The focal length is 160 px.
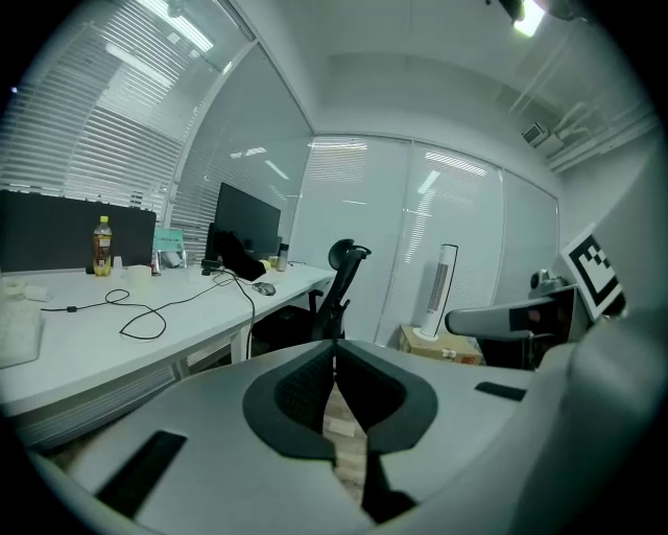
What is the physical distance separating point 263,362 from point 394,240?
5.232 ft

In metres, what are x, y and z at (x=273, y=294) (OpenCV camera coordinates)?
(-0.231, 0.111, 0.589)

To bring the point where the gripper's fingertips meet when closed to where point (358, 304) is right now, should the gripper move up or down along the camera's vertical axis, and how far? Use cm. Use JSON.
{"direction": "down", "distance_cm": 35.6}

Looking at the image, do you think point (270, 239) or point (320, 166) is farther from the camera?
point (320, 166)

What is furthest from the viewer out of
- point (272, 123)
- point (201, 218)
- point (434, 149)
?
point (434, 149)

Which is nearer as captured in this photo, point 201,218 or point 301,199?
point 201,218

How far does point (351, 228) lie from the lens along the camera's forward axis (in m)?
1.60

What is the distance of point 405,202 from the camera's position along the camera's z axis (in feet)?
4.75

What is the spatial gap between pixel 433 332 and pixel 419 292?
419mm

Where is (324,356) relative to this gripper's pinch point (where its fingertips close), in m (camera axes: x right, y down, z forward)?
(-0.014, 0.003, -0.020)

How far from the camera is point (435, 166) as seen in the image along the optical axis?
1.34 m

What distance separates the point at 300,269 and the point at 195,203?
90.4 cm

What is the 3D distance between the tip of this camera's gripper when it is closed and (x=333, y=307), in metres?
0.82

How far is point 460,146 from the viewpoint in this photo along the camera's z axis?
1.22m

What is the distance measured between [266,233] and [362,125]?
166.3cm

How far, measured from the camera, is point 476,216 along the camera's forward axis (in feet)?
4.15

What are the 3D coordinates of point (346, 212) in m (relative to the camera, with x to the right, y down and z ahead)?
(0.137, -0.561, 1.610)

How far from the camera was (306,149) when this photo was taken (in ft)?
5.29

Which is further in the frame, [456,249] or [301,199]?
[301,199]

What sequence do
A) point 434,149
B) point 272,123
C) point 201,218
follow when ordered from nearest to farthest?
point 201,218, point 272,123, point 434,149

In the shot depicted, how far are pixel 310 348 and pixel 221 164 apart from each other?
1139 millimetres

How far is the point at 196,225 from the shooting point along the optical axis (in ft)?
2.31

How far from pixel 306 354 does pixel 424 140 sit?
214.9 cm

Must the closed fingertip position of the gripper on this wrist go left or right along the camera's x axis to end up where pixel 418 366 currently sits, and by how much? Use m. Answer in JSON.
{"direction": "right", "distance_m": 0.034}

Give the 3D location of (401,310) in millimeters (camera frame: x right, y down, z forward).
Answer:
(701, 464, 1511)

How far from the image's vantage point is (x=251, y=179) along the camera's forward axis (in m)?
1.01

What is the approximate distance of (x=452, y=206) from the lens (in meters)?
1.33
